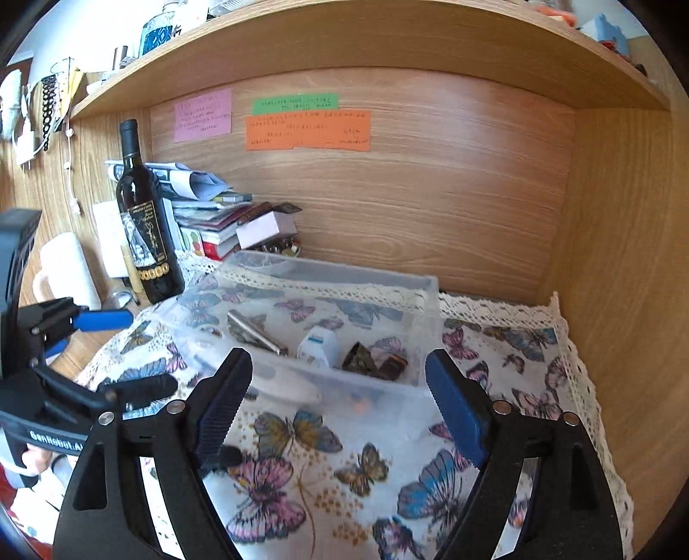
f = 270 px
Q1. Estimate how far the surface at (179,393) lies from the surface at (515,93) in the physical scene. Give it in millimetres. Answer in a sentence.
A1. The straight-line distance between the surface at (515,93) and the surface at (179,393) is 557 millimetres.

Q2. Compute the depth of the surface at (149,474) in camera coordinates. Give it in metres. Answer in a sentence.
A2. The distance between the lens and the surface at (149,474) is 0.141 metres.

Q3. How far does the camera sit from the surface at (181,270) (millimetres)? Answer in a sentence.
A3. The depth of the surface at (181,270) is 387 millimetres.

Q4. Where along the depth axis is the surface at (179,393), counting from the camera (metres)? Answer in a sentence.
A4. From the lens, the surface at (179,393) is about 0.222 metres away.

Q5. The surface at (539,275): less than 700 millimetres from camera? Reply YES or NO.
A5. YES

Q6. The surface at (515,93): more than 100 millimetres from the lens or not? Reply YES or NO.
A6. YES

